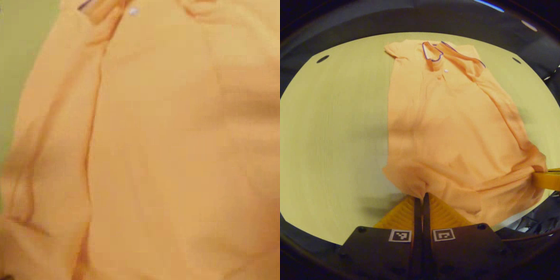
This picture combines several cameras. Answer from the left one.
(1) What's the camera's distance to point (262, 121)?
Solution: About 159 mm from the camera.
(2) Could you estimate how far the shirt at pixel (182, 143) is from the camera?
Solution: 178 mm, roughly.
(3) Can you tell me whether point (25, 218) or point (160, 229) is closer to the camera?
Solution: Point (160, 229), I think.
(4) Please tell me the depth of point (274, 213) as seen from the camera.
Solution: 136 mm.
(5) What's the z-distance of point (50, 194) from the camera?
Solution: Roughly 217 mm from the viewpoint.
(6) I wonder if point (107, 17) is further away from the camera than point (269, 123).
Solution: yes
